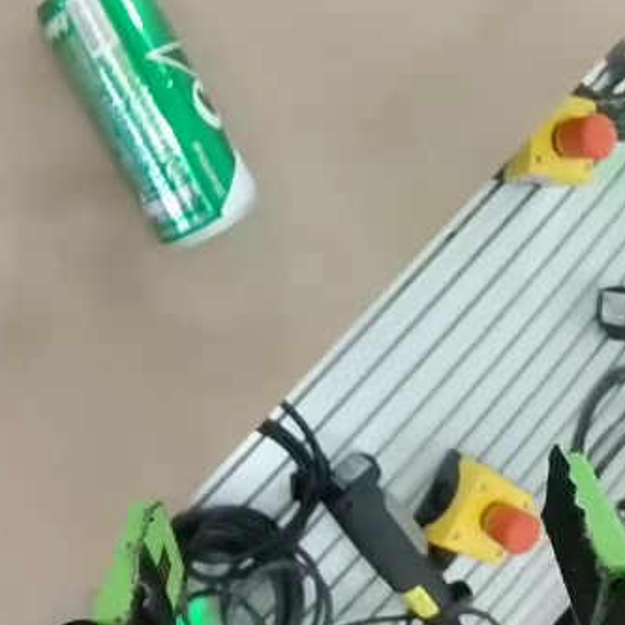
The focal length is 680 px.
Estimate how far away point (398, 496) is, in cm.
58.9
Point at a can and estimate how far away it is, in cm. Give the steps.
Location: (145, 104)
Edges: (98, 128), (196, 75)
Apparent size = √((196 − 98)² + (128 − 75)²) = 111 px
Real size ≈ 4.9 cm
Distance from the camera = focal length × real size / apparent size = 680 × 4.9 / 111 = 30.0 cm
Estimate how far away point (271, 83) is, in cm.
34.6
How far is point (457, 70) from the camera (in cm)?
39.1
